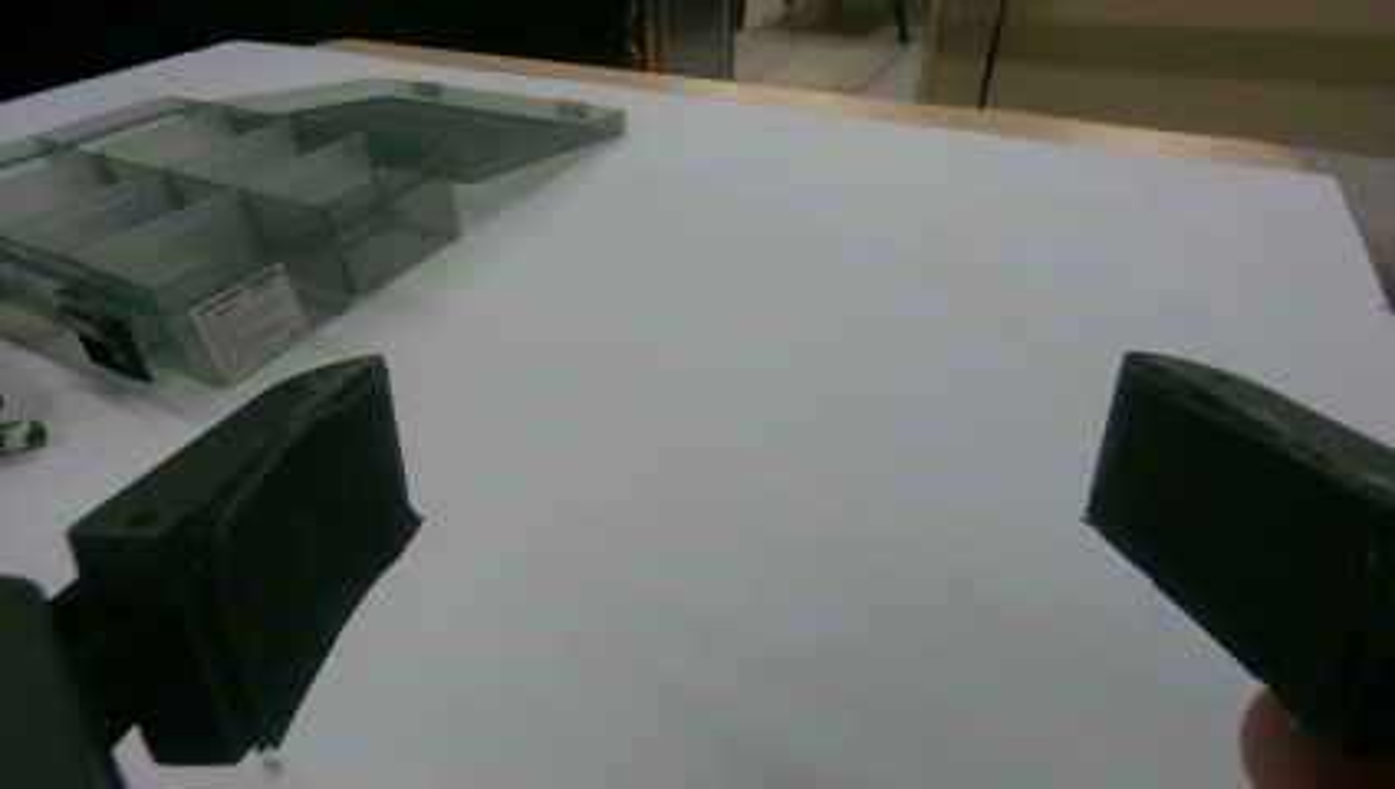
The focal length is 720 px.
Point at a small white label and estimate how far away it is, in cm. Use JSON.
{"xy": [248, 320], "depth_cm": 24.3}
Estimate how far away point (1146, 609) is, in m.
0.164
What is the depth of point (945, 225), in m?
0.316
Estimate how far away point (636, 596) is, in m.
0.174
